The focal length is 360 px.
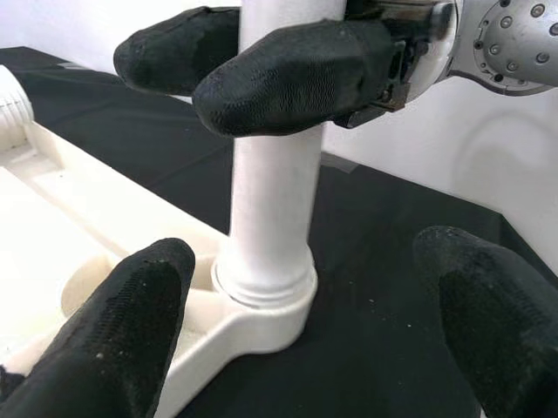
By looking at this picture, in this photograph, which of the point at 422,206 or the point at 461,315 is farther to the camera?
the point at 422,206

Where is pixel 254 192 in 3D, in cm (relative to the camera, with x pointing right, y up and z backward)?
(-1.5, 0.9, -18.6)

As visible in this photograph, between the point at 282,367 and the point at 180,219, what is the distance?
0.124 metres

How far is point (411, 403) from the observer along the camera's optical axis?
0.214m

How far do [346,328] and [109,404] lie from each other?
0.217 metres

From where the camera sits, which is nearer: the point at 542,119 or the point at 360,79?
the point at 360,79

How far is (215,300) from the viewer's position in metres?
0.216

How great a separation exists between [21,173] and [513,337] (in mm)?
429

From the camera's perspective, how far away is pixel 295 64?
0.086 metres

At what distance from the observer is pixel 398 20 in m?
0.130

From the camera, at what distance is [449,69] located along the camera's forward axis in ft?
0.623

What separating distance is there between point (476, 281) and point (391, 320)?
207 millimetres

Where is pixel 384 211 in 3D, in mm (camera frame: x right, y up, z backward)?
(114, -3, -400)

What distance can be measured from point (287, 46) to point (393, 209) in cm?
34.5

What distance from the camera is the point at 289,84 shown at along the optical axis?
87 mm

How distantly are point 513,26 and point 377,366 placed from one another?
20.6cm

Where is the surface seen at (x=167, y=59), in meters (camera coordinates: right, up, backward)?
(-0.040, 0.052, -0.124)

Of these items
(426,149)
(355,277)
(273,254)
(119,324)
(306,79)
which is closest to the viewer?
(119,324)

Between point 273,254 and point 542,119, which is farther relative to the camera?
point 542,119

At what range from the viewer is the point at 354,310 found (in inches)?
10.65

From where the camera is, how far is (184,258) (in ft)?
0.296

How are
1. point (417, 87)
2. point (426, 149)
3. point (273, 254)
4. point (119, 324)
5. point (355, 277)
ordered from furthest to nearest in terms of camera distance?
point (426, 149)
point (355, 277)
point (273, 254)
point (417, 87)
point (119, 324)

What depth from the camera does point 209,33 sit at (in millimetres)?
131
